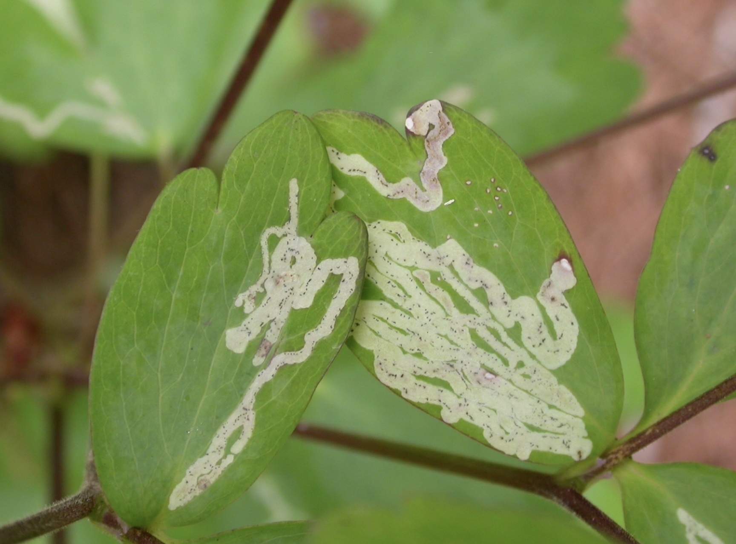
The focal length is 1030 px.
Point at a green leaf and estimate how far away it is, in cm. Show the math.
Pixel: (199, 335)
Endpoints: (135, 523), (308, 121)
Span in the image = √((308 − 135)² + (523 − 121)²) = 438 px
Physical span ≈ 3.0 cm
Depth = focal length × physical span / span in the image = 1030 × 3.0 / 438 = 7.1 cm
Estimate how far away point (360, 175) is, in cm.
7.1
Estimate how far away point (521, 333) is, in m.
0.074
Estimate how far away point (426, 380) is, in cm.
7.3
